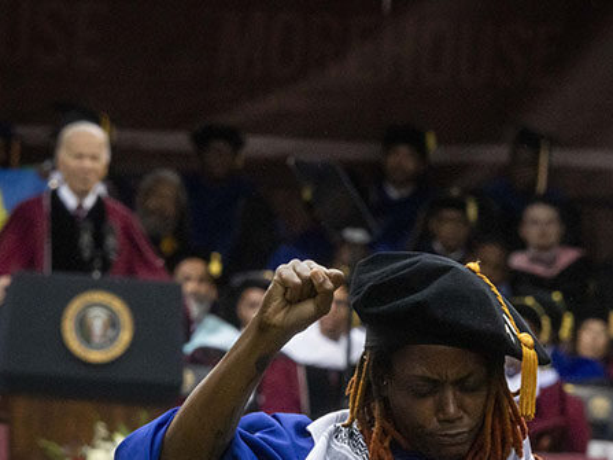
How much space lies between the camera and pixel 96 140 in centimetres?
1323

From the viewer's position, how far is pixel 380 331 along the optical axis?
15.6ft

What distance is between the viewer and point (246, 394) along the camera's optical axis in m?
4.70

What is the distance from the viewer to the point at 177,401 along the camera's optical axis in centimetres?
1179

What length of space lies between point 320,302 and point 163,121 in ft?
49.0

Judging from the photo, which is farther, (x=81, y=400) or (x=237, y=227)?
(x=237, y=227)

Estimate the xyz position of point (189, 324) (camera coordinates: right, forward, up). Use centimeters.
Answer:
(-52, 1359, -42)

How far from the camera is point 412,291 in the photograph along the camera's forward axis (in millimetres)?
4740

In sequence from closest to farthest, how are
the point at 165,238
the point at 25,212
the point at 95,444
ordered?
the point at 95,444
the point at 25,212
the point at 165,238

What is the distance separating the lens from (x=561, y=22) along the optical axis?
1918 centimetres

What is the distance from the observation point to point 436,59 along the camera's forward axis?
63.7ft

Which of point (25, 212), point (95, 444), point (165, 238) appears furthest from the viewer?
point (165, 238)

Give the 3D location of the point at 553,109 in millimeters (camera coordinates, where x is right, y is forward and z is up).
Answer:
(1566, 19238, 766)

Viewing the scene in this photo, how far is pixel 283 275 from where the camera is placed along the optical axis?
4.63 m

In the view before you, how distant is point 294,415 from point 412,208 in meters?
12.7

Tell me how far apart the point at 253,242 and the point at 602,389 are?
3.57 meters

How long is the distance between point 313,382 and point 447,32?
4767 millimetres

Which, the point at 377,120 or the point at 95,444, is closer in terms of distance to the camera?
the point at 95,444

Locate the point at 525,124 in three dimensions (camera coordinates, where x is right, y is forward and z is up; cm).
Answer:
(139, 1921, 67)

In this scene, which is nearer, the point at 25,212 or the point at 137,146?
the point at 25,212

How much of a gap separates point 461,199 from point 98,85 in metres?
3.14

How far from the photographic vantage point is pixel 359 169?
1939cm

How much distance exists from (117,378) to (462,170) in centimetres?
836
